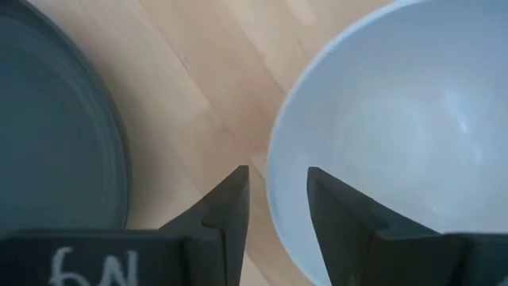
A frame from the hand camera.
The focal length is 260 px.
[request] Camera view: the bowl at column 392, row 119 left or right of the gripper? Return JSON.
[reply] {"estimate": "right"}
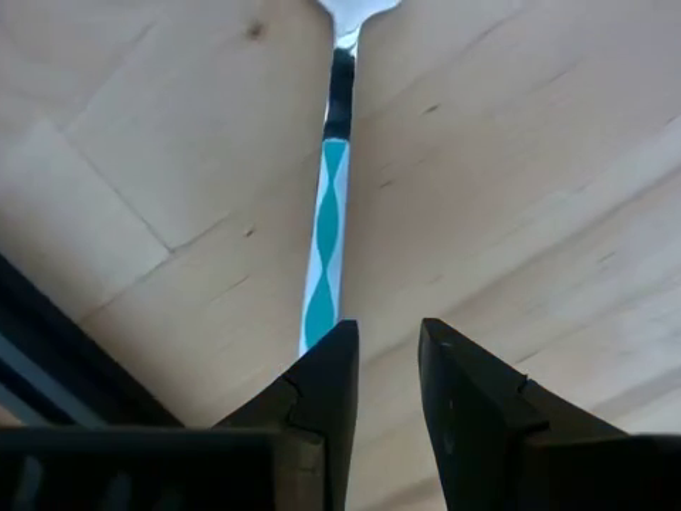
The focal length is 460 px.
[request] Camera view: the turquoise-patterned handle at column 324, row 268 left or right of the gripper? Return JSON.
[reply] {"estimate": "left"}
